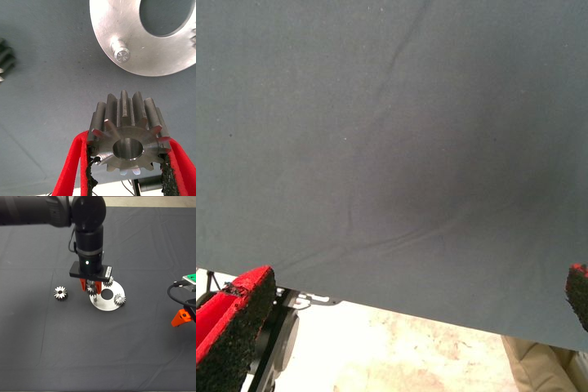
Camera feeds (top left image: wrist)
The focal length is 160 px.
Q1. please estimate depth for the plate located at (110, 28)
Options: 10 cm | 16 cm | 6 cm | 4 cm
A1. 16 cm

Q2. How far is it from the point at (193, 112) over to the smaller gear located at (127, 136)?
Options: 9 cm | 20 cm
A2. 20 cm

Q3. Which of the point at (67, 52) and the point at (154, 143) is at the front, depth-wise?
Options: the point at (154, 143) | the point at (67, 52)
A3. the point at (154, 143)

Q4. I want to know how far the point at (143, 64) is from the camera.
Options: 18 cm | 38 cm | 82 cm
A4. 18 cm

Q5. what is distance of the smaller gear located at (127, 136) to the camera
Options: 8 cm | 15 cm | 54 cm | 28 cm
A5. 8 cm

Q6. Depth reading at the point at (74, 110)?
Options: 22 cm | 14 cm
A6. 22 cm

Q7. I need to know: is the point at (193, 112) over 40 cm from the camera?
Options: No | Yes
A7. No

